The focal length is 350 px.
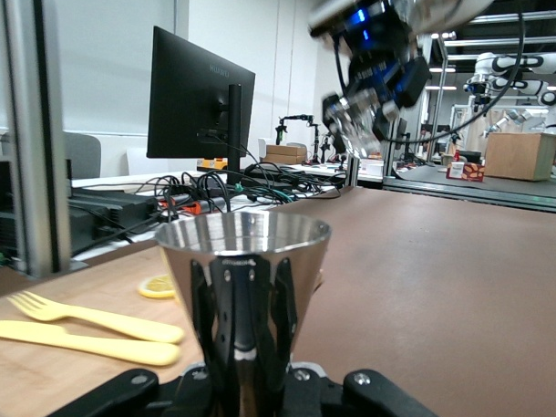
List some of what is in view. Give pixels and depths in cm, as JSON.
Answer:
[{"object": "shiny conical metal cup", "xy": [243, 265], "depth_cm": 7.5}]

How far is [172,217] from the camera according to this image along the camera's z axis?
2.245 ft

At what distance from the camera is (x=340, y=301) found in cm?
40.9

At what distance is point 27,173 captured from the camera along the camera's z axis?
381 millimetres

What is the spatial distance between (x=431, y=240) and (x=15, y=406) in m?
0.69

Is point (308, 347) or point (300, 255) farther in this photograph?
point (308, 347)

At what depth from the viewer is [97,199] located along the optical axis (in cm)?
62.6

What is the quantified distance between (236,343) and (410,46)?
1.489 ft

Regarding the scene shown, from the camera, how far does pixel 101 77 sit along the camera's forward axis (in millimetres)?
2456

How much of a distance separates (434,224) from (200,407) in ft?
2.83

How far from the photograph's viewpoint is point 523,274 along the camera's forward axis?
0.55m

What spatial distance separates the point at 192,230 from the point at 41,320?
0.27 m

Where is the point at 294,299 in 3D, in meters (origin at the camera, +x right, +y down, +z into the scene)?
(0.004, 0.021, 0.083)

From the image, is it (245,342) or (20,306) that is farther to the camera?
(20,306)

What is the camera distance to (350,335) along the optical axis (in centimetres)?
33.9

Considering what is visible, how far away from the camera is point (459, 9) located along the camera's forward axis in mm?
425

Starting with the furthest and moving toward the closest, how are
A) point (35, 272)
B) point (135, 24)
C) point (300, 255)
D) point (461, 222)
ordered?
point (135, 24) → point (461, 222) → point (35, 272) → point (300, 255)

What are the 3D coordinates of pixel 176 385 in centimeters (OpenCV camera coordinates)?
(-3.3, 5.7, 11.3)
